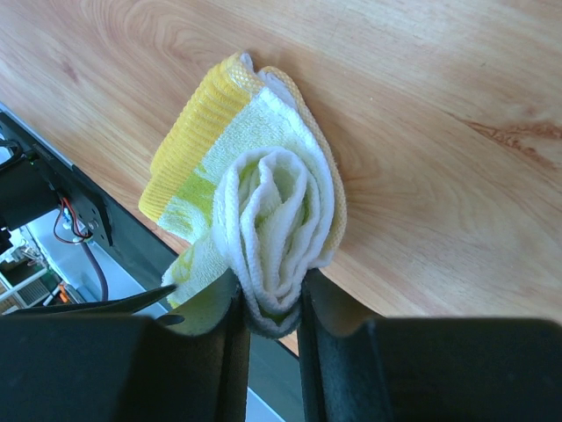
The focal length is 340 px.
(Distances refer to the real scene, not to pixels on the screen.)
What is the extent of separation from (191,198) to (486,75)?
5.32 inches

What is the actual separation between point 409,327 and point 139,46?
0.182 m

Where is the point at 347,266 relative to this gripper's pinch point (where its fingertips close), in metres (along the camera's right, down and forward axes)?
(0.033, 0.006, 0.007)

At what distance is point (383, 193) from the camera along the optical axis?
123 millimetres

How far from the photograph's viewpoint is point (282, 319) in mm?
105

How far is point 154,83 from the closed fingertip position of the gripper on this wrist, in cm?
10.9

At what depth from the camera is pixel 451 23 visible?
8.3 cm

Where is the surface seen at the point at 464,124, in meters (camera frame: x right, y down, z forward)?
(0.052, -0.024, 0.094)

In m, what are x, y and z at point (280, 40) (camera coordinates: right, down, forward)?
(0.001, -0.058, 0.116)

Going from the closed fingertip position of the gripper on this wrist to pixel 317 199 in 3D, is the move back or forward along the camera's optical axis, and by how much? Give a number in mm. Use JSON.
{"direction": "back", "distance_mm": 31}

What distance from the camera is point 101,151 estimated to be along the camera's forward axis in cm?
26.9

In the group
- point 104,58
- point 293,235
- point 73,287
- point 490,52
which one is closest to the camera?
point 490,52

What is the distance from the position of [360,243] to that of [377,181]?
0.032 meters

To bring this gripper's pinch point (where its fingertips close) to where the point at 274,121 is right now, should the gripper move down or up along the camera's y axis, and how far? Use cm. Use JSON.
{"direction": "up", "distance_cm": 5.2}

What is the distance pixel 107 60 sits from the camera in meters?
0.193

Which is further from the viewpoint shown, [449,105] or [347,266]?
[347,266]

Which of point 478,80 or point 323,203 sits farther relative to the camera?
point 323,203

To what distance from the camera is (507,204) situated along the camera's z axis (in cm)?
9.8

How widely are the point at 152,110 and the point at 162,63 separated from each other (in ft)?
0.114

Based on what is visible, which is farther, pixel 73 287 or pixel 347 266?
pixel 73 287

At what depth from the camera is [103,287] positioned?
503 millimetres

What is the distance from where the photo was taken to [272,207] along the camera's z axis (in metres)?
0.113

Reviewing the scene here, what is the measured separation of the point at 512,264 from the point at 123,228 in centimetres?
31.3

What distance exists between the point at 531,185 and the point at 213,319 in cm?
9.0

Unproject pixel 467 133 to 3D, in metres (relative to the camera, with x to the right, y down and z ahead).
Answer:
(0.053, -0.021, 0.094)

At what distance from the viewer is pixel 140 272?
1.177 feet

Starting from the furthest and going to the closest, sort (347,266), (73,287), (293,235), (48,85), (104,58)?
(73,287) → (48,85) → (104,58) → (347,266) → (293,235)
